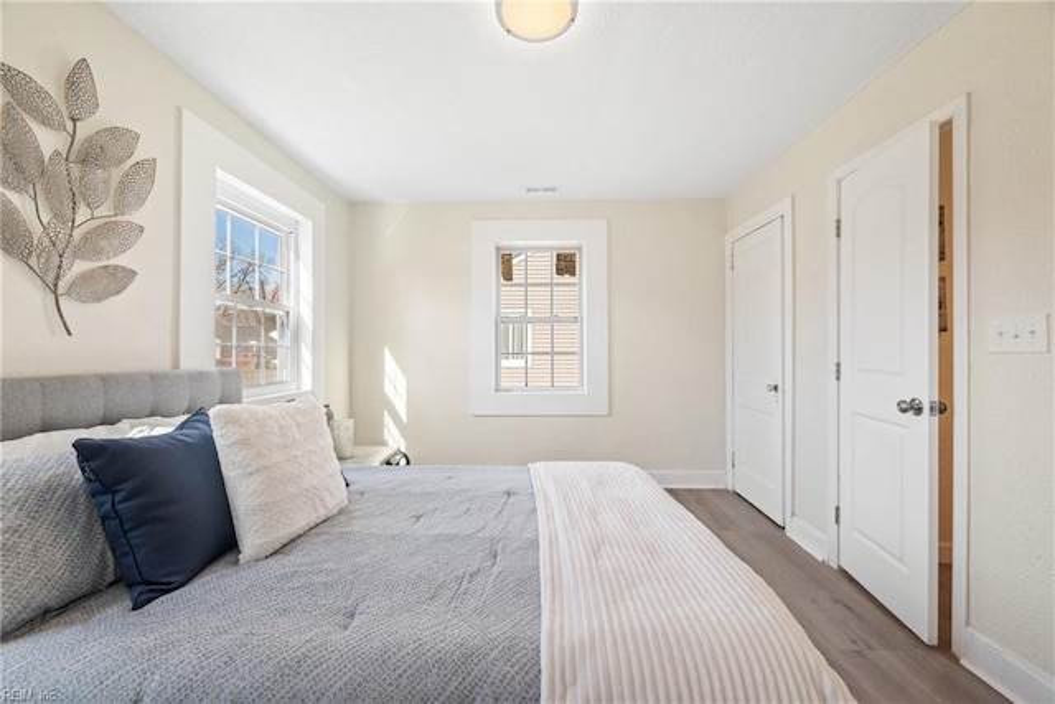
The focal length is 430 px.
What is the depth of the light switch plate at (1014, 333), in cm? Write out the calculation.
Edges: (987, 335), (1049, 333)
Real size ≈ 19.9 cm
Apparent size = √((1049 − 987)² + (335 − 333)²) = 62 px
Distance = focal length × real size / apparent size = 430 × 19.9 / 62 = 138.0 cm
